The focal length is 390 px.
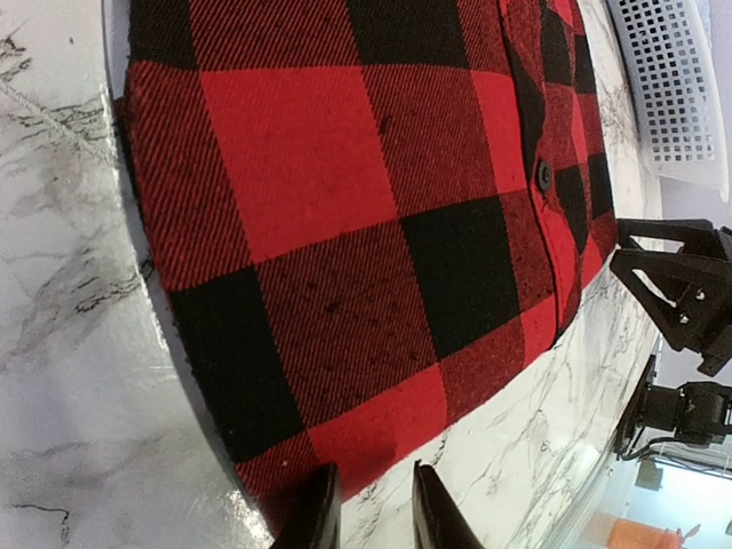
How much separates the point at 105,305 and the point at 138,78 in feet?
0.160

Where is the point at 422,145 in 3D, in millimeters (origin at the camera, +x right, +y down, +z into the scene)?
(14, -37, 101)

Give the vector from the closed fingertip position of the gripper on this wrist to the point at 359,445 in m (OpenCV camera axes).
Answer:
(-0.005, -0.006, 0.012)

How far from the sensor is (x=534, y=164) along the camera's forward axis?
0.133m

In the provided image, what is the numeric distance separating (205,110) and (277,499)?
99 mm

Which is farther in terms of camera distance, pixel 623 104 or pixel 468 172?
pixel 623 104

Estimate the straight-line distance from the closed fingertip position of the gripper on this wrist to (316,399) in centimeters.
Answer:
2.8

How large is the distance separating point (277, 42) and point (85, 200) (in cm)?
5.5

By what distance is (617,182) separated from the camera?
291mm

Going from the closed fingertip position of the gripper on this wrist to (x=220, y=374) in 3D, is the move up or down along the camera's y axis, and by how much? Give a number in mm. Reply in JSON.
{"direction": "up", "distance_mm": 32}

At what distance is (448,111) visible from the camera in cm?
10.3

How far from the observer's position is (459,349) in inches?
4.68

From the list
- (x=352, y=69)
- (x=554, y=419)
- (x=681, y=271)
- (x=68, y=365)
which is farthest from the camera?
(x=554, y=419)

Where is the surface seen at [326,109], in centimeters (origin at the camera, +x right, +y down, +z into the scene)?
(-1.1, -4.1, 8.4)

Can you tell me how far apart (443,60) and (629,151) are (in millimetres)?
347

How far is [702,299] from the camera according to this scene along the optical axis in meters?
0.178

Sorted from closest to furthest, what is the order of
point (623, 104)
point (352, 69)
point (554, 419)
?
point (352, 69) < point (554, 419) < point (623, 104)

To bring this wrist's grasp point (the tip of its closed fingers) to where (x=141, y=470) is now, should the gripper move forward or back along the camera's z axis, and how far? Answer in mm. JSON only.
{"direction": "back", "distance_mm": 18}

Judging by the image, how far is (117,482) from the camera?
0.071 metres

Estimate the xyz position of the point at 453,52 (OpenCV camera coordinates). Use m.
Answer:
(0.024, -0.070, 0.101)

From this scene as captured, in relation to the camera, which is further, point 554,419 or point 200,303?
point 554,419

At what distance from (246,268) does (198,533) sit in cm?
7.6

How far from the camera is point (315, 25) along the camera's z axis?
0.257 ft

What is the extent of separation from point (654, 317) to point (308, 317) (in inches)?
9.18

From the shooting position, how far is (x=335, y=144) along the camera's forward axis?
0.088 m

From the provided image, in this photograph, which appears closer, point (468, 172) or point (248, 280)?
point (248, 280)

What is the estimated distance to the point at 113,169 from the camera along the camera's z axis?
69mm
